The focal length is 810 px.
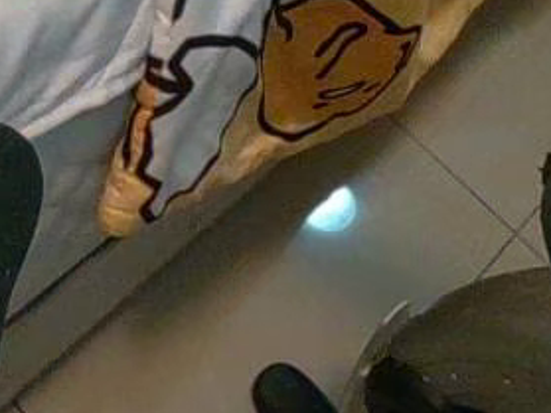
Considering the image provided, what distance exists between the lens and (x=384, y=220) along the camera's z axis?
3.077ft

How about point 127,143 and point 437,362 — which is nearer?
point 127,143

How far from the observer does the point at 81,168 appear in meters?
0.41

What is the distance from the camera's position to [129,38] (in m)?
0.36

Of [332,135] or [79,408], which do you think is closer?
[332,135]

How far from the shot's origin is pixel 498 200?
0.98m

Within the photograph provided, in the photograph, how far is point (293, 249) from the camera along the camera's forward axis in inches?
35.44

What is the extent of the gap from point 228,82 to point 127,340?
0.48m

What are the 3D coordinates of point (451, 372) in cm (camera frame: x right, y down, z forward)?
(9.7, 9.2, 47.1)

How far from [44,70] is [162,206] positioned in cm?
12.5

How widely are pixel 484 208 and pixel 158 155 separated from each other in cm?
64.9

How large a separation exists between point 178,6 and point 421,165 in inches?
25.82

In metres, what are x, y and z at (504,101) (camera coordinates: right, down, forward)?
(0.289, -0.133, 1.034)

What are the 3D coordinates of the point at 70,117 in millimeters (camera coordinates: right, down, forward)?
(-93, -39, 357)

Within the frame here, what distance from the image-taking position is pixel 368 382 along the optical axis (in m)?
0.54

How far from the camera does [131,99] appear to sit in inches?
15.42

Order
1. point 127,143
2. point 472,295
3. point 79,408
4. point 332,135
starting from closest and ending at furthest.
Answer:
point 127,143 < point 472,295 < point 332,135 < point 79,408

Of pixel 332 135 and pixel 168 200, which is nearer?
pixel 168 200

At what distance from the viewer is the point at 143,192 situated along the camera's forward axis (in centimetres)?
41.1

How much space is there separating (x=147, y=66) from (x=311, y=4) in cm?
11.9

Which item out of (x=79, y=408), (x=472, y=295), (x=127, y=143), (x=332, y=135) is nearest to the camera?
(x=127, y=143)

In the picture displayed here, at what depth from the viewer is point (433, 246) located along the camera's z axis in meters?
0.94

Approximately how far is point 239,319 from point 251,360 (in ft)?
0.14
